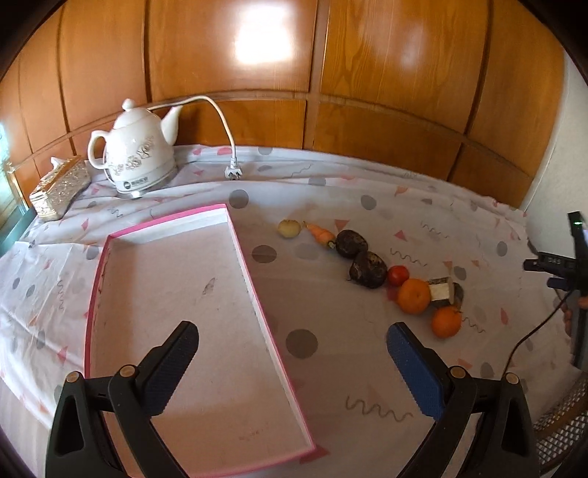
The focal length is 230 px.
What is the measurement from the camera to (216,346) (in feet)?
0.64

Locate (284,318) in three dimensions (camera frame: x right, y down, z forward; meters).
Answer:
(-0.008, 0.064, 0.226)

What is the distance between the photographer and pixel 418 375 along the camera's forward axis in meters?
0.07

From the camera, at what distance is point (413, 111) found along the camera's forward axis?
372 mm

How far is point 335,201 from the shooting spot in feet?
1.24

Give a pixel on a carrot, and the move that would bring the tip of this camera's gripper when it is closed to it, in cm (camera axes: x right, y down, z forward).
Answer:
[322,234], offset (4.0, -6.4, 16.8)

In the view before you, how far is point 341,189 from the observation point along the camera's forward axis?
0.38 m

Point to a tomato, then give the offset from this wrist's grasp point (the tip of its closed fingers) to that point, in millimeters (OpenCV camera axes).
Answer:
(398, 276), offset (130, -10, 124)

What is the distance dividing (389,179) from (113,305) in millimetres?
546

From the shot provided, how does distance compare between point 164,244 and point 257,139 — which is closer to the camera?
point 164,244

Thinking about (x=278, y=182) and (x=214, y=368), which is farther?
(x=278, y=182)

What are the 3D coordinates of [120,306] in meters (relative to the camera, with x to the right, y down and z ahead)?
(-0.204, 0.060, 0.207)

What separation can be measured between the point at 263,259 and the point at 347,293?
0.362ft

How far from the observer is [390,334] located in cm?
10.0

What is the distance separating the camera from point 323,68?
331 millimetres

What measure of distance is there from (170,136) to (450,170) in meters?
0.67

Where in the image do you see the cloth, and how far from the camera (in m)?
(331, 191), 0.376 m

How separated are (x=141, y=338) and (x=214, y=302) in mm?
92

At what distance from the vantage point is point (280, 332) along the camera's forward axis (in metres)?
0.21

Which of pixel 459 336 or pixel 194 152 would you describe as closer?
pixel 459 336

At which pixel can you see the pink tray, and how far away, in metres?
(110, 265), 0.237 metres
